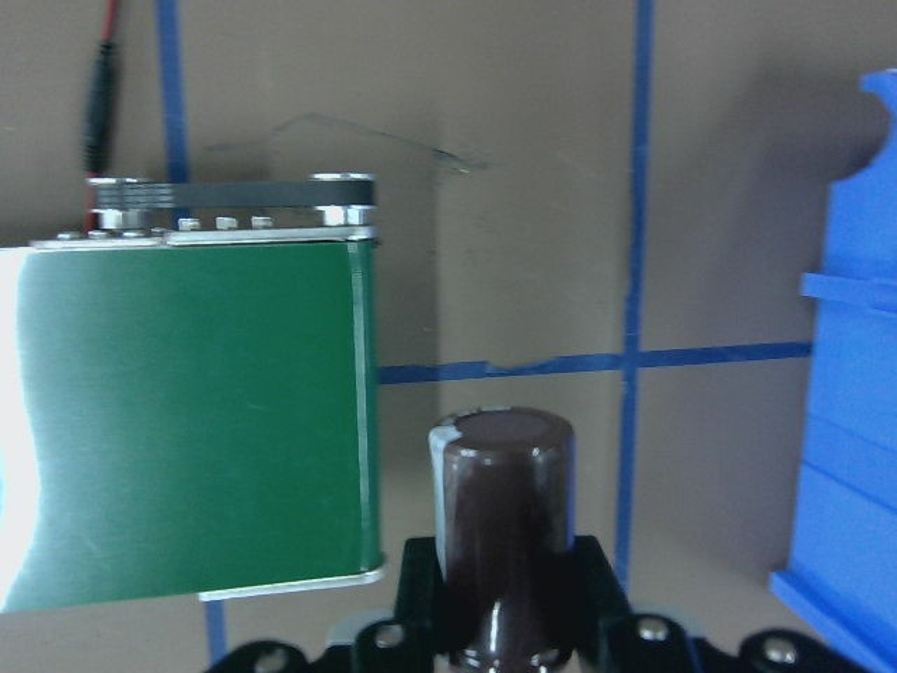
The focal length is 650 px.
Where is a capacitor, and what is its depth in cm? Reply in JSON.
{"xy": [502, 459], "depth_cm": 13.5}
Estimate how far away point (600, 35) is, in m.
0.332
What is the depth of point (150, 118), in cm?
30.6
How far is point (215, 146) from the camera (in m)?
0.313
